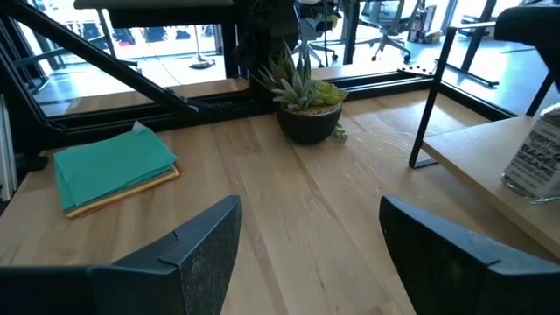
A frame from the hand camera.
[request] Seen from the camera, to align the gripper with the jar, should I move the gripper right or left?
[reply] right
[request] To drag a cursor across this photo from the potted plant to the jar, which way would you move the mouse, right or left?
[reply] right
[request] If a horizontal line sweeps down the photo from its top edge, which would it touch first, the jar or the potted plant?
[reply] the potted plant
